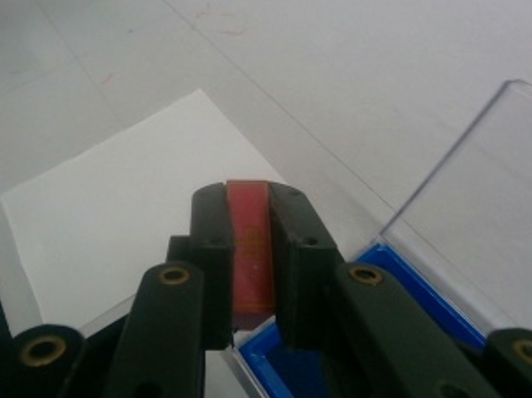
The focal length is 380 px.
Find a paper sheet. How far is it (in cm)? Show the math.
Pixel: (97, 214)
Edges: (24, 269), (252, 147)
Size in the image = √((252 − 24)² + (269 − 147)²) = 259 px
Physical size ≈ 14.8 cm
Depth = focal length × physical size ÷ size in the image = 380 × 14.8 ÷ 259 = 21.7 cm
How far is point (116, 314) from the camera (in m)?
0.190
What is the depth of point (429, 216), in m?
0.196
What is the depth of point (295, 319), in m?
0.077
